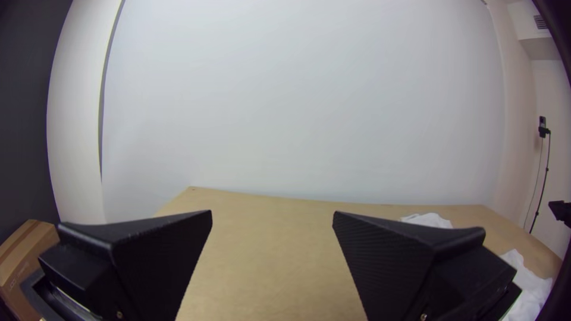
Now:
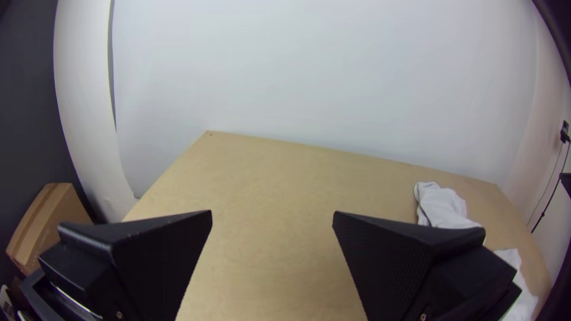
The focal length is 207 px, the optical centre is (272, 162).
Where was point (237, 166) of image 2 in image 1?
[219, 217]
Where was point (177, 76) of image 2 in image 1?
[162, 132]
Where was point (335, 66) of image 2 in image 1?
[309, 120]
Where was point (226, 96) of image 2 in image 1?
[208, 152]
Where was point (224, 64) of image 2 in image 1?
[206, 121]
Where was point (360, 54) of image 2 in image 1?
[332, 105]
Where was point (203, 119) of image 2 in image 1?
[185, 175]
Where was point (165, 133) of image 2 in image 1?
[148, 187]
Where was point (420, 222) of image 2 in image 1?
hidden
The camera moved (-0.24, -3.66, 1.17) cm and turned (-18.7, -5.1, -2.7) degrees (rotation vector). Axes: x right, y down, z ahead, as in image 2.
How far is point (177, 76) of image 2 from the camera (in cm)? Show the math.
Match in image 1: (162, 132)
Lens distortion: too large to triangulate
Estimated depth: about 49.9 cm
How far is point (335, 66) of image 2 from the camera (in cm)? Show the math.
Match in image 1: (309, 120)
Lens distortion: too large to triangulate
Estimated depth: about 45.3 cm
